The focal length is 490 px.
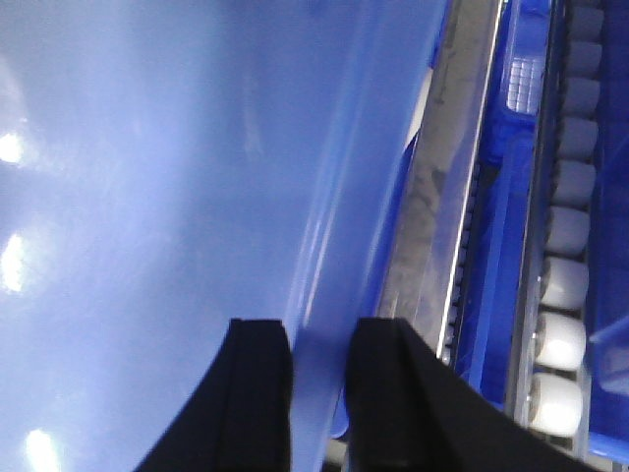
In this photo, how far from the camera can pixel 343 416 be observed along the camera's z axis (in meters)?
0.119

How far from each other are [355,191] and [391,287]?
0.087 m

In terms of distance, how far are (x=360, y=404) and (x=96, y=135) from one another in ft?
0.525

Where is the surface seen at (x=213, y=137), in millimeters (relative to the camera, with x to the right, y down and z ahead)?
(-40, -33, 195)

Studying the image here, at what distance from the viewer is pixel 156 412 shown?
0.179 metres

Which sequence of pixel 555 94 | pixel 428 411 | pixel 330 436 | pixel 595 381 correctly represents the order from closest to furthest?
1. pixel 428 411
2. pixel 330 436
3. pixel 595 381
4. pixel 555 94

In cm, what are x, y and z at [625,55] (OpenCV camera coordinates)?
(20.9, -11.0, 32.8)

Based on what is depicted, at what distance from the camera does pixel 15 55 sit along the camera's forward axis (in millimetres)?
200

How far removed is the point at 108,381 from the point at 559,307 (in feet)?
0.813

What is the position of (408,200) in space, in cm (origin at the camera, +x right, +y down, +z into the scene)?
(4.9, -1.0, 25.3)

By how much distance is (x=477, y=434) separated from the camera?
0.069 meters

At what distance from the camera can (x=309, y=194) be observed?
0.186 meters

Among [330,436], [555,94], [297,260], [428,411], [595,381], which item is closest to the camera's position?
[428,411]

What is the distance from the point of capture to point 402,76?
144mm

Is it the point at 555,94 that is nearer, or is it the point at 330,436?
the point at 330,436

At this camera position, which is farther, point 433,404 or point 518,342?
point 518,342

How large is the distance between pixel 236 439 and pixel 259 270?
113mm

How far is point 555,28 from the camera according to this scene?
15.36 inches

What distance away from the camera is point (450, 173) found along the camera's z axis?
11.15 inches

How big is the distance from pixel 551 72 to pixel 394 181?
0.302 meters

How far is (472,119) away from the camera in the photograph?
0.972 ft

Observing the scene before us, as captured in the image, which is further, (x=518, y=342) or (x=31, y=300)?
(x=518, y=342)

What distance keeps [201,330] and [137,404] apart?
0.115 ft
